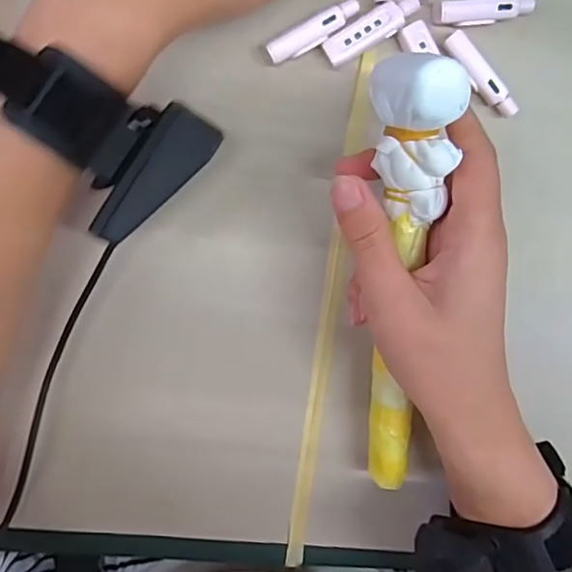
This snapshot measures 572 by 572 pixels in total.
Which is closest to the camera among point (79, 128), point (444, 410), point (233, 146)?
point (79, 128)

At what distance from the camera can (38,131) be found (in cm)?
20.6

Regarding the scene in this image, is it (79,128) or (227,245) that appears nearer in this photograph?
(79,128)

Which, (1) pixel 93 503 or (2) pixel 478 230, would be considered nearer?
(2) pixel 478 230

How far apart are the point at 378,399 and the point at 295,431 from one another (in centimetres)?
5.7

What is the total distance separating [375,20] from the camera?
28.1cm

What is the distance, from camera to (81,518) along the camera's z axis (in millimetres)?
301

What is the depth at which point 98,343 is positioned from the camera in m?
0.300

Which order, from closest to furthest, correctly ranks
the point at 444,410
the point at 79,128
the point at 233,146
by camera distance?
the point at 79,128 < the point at 444,410 < the point at 233,146

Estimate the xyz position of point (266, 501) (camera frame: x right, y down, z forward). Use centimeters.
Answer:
(-1.0, 11.6, 32.0)

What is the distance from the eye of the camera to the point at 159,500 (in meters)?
0.311

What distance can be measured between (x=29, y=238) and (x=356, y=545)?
0.232 meters

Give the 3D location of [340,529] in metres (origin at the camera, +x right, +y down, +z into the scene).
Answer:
(0.031, 0.132, 0.321)

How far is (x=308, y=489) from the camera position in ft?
1.063

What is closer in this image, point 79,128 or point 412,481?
point 79,128

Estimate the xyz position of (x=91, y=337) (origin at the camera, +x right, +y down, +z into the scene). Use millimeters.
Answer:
(-101, 25, 298)

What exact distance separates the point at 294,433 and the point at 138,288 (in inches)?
4.63

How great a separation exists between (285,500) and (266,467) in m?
0.022

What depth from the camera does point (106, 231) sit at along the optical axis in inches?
9.82

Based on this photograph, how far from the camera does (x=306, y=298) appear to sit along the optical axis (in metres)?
0.313

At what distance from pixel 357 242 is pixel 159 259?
118 millimetres

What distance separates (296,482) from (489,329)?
148 millimetres

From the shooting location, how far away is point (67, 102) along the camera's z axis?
20.6 centimetres
